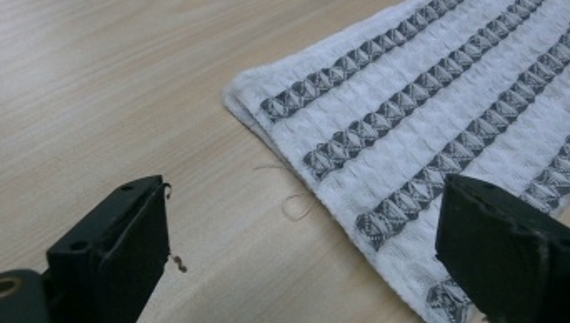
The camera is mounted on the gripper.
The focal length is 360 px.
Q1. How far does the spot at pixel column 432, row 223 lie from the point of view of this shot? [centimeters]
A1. 15.1

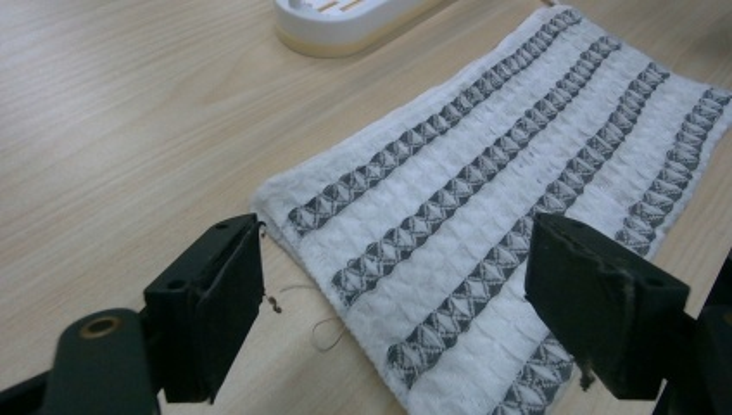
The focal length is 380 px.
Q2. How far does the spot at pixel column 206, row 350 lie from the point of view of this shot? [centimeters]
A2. 6.7

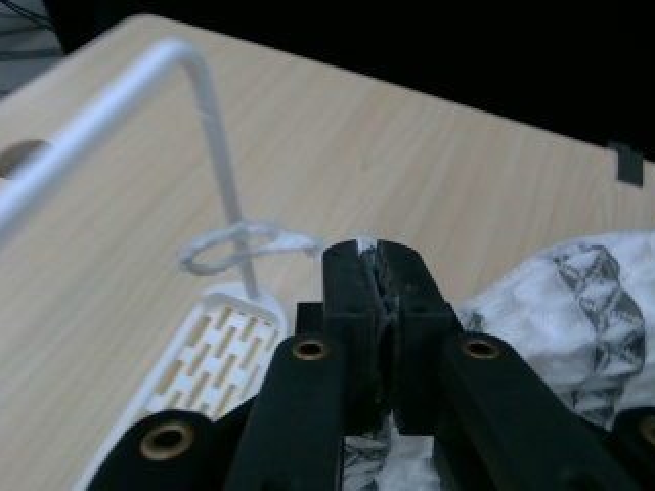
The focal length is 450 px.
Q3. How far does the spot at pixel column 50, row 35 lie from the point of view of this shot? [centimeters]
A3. 162.6

